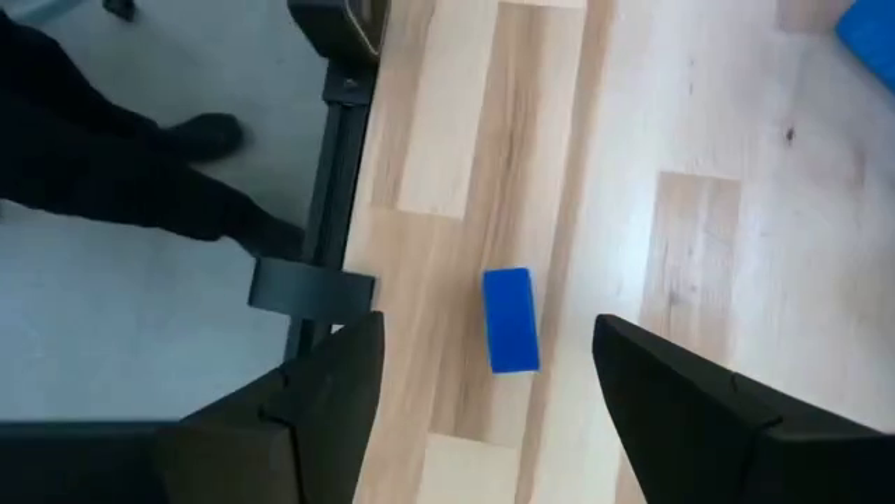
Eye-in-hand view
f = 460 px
**Question:** Reading this photo right to left, which comes first, the black frame rail at 336,210 or the small blue block at 511,321?
**Answer:** The small blue block.

**Question:** If every pixel's x is replaced by image width minus x, does the black frame rail at 336,210 then sit to the left or right of the small blue block at 511,321?
**Answer:** Right.

**Question:** If the small blue block at 511,321 and the black frame rail at 336,210 swapped places, would the small blue block at 511,321 end up farther from the camera than it is now?
**Answer:** Yes.

**Question:** Which is safer from a crop that removes the bottom part of the photo, the black frame rail at 336,210 or the small blue block at 511,321?
**Answer:** The black frame rail.

